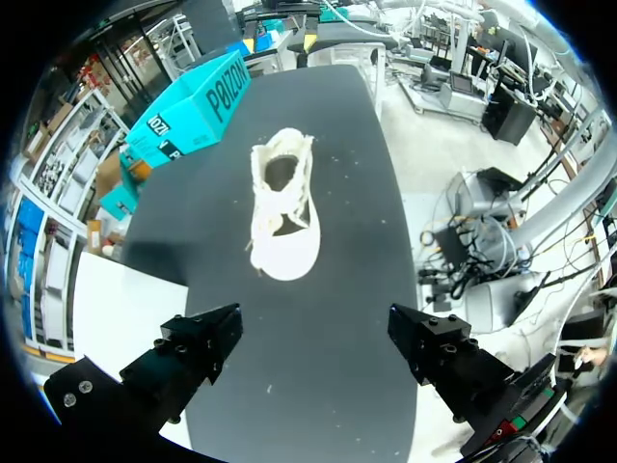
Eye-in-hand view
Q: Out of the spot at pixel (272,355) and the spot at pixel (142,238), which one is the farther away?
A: The spot at pixel (142,238)
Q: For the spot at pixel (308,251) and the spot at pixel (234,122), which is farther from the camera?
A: The spot at pixel (234,122)
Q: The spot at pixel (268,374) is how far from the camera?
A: Approximately 23.6 centimeters
